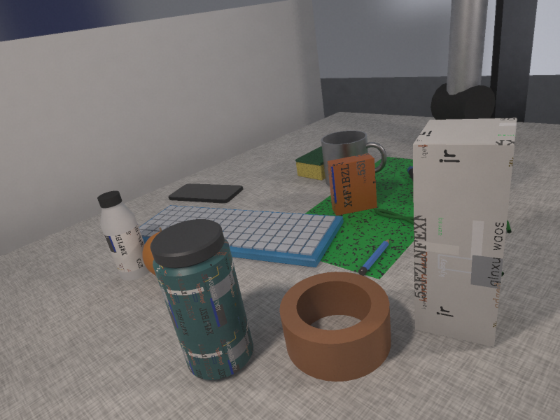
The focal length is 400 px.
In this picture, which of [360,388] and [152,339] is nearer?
[360,388]

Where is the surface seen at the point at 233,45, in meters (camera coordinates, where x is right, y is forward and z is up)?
(-0.126, 1.096, 0.446)

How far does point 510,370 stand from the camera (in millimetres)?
366

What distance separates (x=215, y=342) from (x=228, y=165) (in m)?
0.684

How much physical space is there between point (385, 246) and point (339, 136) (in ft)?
1.065

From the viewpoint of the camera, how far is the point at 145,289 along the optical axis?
0.575m

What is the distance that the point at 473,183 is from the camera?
33.0 cm

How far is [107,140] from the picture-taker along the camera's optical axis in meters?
0.916

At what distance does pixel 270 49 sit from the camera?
46.74 inches

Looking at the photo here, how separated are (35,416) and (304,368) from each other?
0.272m

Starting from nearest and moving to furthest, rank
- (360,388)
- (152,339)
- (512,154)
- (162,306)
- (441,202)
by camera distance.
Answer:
(512,154)
(441,202)
(360,388)
(152,339)
(162,306)

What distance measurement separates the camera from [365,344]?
369 millimetres

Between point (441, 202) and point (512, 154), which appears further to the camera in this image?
point (441, 202)

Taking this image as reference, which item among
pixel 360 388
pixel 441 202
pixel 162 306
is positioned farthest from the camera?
pixel 162 306

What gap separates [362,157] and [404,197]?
0.118m

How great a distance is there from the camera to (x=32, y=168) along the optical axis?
2.701 ft

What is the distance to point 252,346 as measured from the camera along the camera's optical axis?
427mm

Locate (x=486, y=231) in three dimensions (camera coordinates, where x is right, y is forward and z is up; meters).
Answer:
(0.176, 0.343, -0.018)

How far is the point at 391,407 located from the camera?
1.154 feet

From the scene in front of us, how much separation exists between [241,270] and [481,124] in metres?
0.362

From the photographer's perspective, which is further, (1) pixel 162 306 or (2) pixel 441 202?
(1) pixel 162 306

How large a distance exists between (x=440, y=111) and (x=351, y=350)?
0.650 m

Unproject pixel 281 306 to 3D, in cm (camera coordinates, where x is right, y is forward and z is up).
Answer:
(0.1, 42.0, -10.1)
